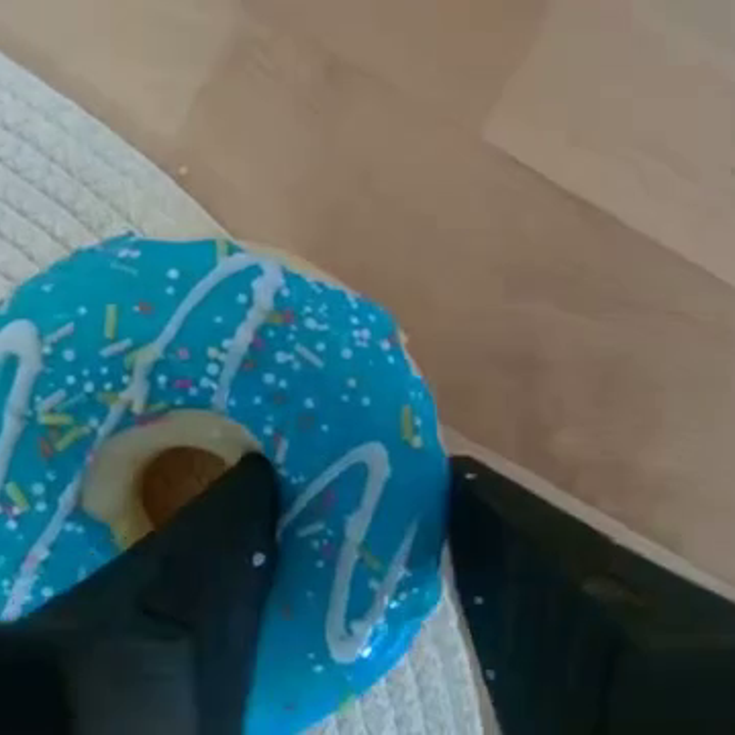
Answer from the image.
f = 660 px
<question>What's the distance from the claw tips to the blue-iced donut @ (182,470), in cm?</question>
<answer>Close to 3.1 centimeters.</answer>
